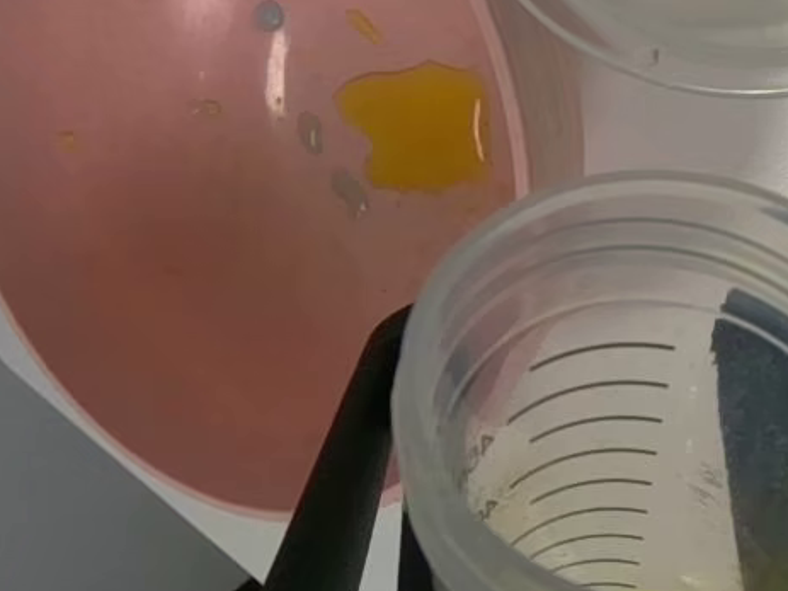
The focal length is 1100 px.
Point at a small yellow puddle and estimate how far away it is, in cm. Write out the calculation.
Location: (417, 125)
Edge pixels: (405, 69), (430, 193)
Size in the image = √((430 - 405)² + (193 - 69)²) = 126 px
True size ≈ 2.9 cm
Distance = focal length × true size / size in the image = 1100 × 2.9 / 126 = 25.3 cm
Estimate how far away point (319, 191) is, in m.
0.280
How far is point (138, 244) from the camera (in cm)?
27.2
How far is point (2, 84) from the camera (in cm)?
24.7
